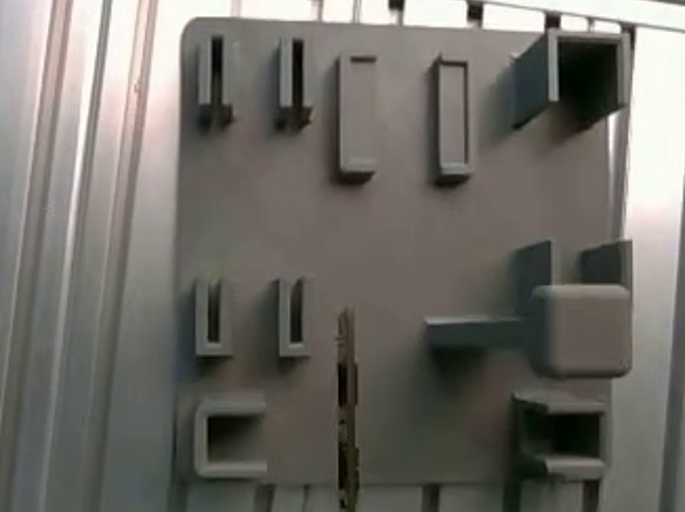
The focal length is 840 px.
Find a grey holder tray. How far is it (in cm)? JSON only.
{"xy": [406, 175], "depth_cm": 39.5}
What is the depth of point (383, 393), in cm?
39.0
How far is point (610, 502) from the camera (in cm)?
40.5
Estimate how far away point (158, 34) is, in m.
0.391
